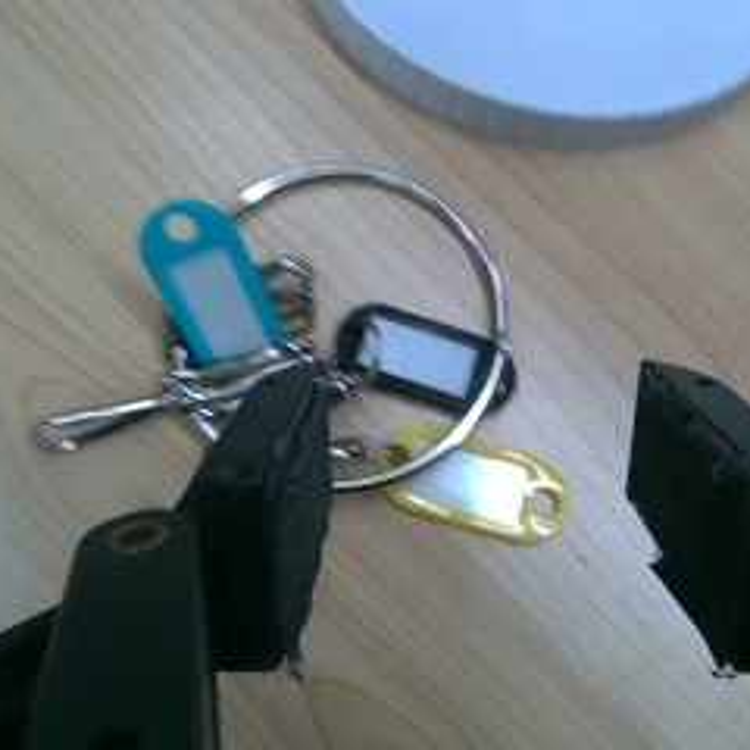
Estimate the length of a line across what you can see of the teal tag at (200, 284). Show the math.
Actual size ≈ 2.2 cm
Opposite edges: (165, 301), (252, 260)
Size in pixels = √((252 - 165)² + (301 - 260)²) = 96 px
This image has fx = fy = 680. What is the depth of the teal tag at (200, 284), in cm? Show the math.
Distance = focal length · actual size / size in pixels = 680 · 2.2 / 96 = 15.6 cm
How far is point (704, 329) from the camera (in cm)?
18.8
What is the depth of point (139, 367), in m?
0.17
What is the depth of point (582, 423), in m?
0.18
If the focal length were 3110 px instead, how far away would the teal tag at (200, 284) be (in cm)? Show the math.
Distance = focal length · actual size / size in pixels = 3110 · 2.2 / 96 = 71.3 cm
